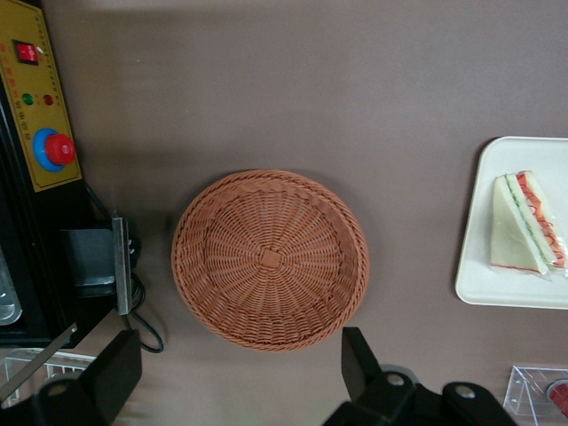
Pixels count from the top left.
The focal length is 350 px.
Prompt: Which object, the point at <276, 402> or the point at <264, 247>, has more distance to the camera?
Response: The point at <276, 402>.

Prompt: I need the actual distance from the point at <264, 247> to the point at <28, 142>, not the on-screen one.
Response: 34.1 cm.

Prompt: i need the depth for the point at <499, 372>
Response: 60.0 cm.

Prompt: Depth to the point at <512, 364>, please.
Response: 59.3 cm.

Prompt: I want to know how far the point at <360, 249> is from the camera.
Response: 48.8 cm.

